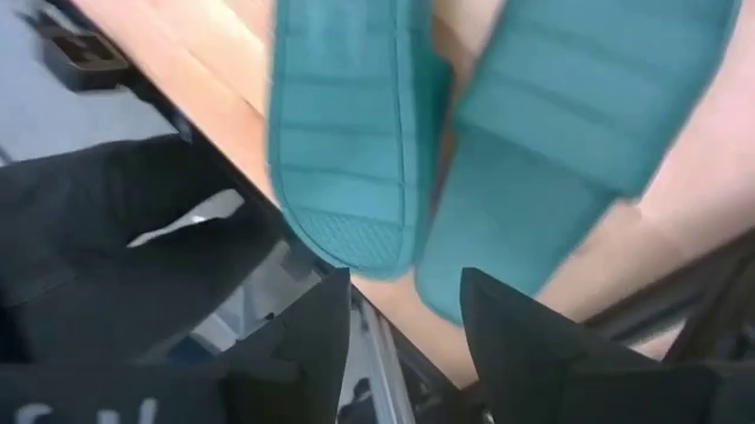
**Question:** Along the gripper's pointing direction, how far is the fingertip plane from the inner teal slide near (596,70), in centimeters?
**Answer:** 7.5 cm

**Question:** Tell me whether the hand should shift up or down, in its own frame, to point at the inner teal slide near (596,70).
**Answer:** up

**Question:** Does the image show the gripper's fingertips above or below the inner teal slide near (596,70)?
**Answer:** below

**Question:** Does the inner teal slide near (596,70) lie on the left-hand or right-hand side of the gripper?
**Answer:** right

